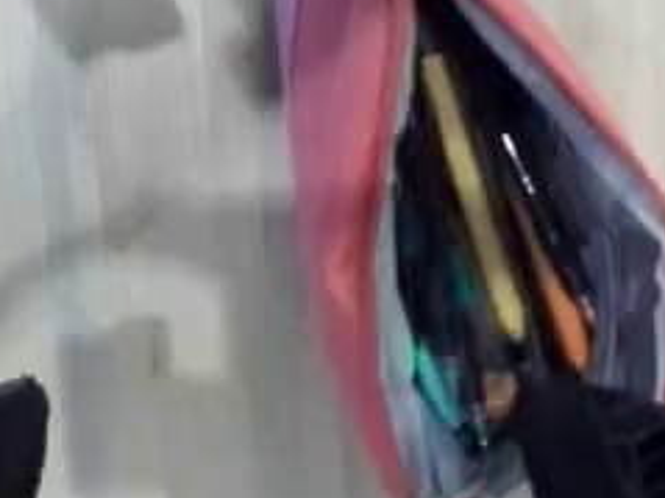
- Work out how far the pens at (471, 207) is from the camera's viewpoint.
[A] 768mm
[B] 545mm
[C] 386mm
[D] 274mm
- [C] 386mm
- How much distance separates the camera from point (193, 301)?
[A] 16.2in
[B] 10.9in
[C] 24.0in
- [A] 16.2in
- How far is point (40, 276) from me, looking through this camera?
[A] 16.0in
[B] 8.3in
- [A] 16.0in
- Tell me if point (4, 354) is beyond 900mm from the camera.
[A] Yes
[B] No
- [B] No
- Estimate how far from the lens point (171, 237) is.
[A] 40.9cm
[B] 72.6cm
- [A] 40.9cm
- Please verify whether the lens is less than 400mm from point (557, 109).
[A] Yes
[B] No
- [A] Yes
